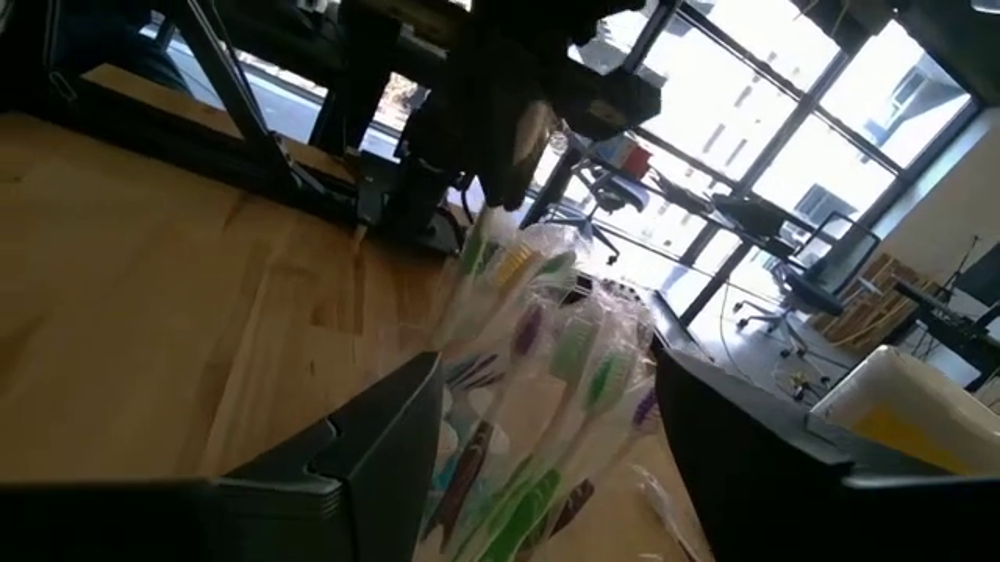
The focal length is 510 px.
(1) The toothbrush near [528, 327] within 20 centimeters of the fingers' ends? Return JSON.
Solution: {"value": true}
